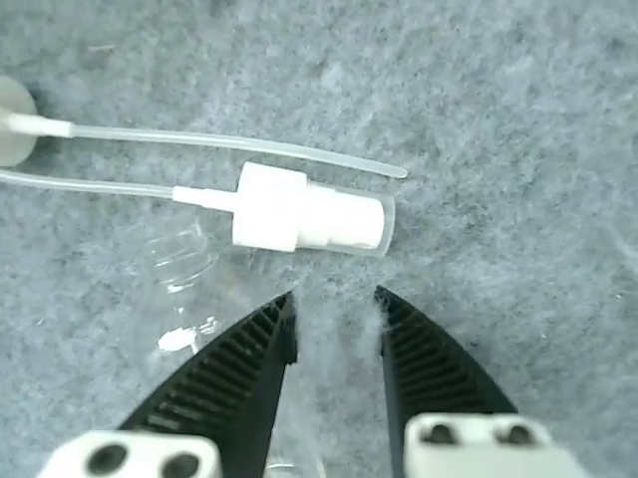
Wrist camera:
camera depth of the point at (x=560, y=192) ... 12.9 centimetres
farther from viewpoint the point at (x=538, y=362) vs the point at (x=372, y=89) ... The point at (x=538, y=362)
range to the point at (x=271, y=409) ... 10.8 centimetres
